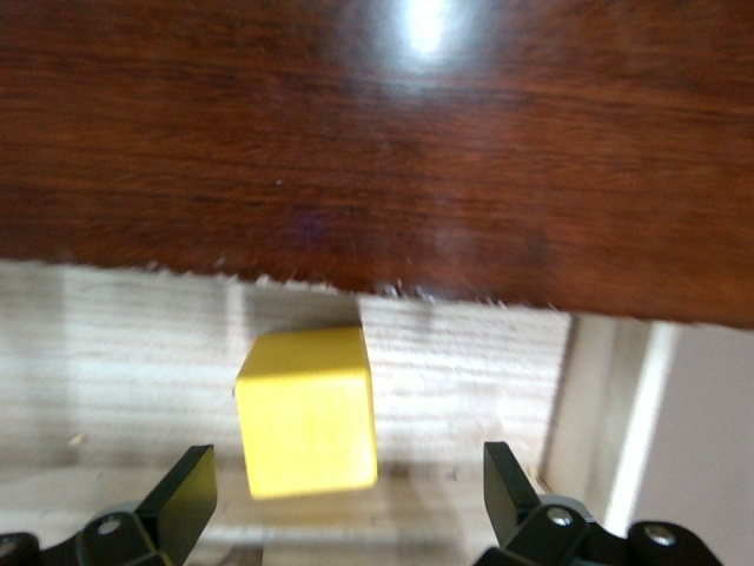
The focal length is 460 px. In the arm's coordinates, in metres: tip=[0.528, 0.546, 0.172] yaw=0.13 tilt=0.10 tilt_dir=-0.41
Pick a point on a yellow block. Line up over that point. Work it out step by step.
Yellow block: pixel (304, 382)
Where the gripper would land: (349, 443)
Error right in the picture ~ -0.015 m
Error up in the picture ~ 0.025 m
Picture right, in the arm's axes = (cos(yaw), sin(yaw)) = (cos(0.13), sin(0.13)) = (0.992, 0.130)
Picture up, in the arm's axes = (-sin(yaw), cos(yaw)) = (-0.130, 0.992)
Move = error right * picture right + error up * picture up = -0.015 * (0.992, 0.130) + 0.025 * (-0.130, 0.992) = (-0.018, 0.023) m
Goal = tip + move = (0.528, 0.546) + (-0.018, 0.023) = (0.510, 0.569) m
Distance to move = sqrt((-0.018)**2 + 0.023**2) = 0.029 m
Lined up before moving (within 0.02 m)? 0.029 >= 0.02, so no
